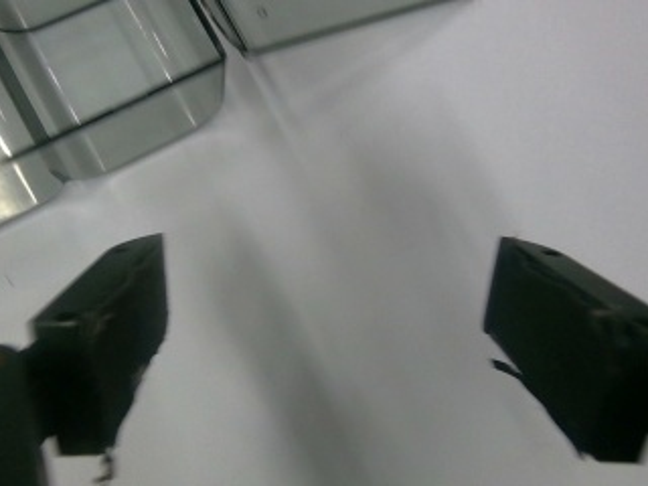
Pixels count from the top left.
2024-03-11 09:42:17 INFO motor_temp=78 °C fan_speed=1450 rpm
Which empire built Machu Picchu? The Inca Empire
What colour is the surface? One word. White
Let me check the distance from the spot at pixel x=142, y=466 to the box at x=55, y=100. Approx. 0.134 m.
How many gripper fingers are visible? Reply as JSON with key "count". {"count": 2}
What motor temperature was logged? 78 °C
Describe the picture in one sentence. Two dark gripper fingers reach in from the sides over a plain white surface, with clear plastic containers at the top left.
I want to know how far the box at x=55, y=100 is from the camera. Approx. 0.150 m.
